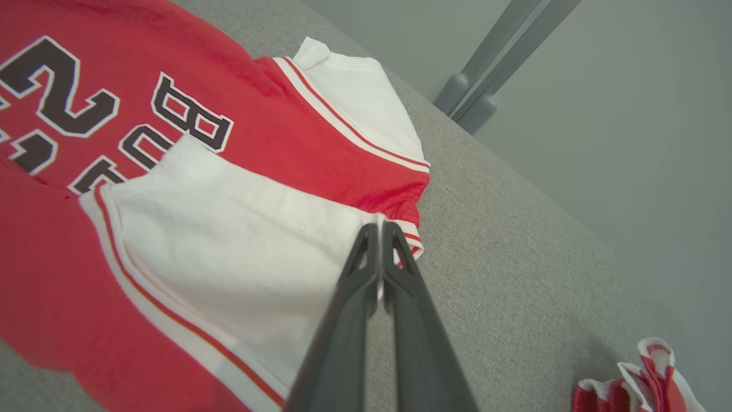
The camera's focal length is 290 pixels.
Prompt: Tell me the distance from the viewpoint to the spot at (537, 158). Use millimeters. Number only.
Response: 589

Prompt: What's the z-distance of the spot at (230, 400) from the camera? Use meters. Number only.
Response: 0.142

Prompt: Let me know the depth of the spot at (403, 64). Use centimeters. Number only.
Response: 60.5

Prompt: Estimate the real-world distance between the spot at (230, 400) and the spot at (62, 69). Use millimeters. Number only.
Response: 237

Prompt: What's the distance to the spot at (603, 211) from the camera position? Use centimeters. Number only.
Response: 58.2

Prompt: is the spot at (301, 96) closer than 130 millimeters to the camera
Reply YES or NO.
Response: NO

